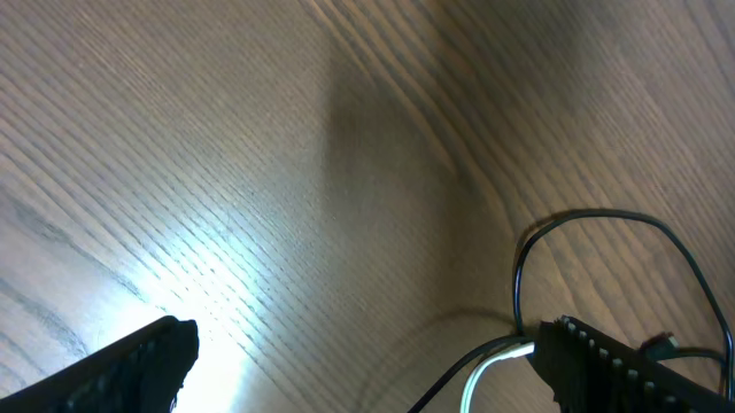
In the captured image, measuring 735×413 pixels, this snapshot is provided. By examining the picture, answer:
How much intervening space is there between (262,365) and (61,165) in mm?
168

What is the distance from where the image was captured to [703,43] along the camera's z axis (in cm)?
26.2

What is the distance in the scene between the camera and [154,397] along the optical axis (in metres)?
0.083

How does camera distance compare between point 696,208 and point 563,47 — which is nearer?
point 563,47

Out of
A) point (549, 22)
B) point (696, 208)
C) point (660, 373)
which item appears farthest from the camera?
point (696, 208)

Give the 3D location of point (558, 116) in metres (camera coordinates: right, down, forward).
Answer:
(0.128, -0.061, 0.252)

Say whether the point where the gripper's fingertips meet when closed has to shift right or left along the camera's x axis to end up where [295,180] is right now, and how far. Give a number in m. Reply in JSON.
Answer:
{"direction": "left", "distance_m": 0.045}

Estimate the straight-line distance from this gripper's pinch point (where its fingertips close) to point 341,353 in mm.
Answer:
166

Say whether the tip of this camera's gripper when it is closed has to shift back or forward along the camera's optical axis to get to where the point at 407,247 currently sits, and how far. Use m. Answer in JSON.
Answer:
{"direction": "forward", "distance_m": 0.151}

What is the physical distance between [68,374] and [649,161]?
0.330 metres

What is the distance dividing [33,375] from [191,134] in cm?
17.2

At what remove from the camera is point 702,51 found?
0.862 feet

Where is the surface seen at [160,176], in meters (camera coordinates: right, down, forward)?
(-0.124, -0.018, 0.219)

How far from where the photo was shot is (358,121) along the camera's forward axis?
0.232 meters

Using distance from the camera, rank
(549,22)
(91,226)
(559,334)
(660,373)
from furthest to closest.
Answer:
(549,22)
(91,226)
(559,334)
(660,373)

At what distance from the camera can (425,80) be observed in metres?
0.236

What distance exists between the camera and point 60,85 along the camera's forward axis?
0.676ft

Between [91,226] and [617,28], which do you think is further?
[617,28]

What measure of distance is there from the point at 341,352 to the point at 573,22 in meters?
0.269

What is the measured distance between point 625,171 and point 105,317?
1.170 feet

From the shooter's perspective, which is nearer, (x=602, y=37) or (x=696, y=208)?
(x=602, y=37)

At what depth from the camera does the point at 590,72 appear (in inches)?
9.92

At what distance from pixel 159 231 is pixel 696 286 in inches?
15.17

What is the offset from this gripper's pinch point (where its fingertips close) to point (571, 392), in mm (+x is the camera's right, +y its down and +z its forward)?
(48, 10, -9)

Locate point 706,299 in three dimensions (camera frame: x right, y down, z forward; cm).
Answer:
(26.1, 7.2, 28.6)

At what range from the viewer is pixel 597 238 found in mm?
266

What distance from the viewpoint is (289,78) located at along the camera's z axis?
8.80 inches
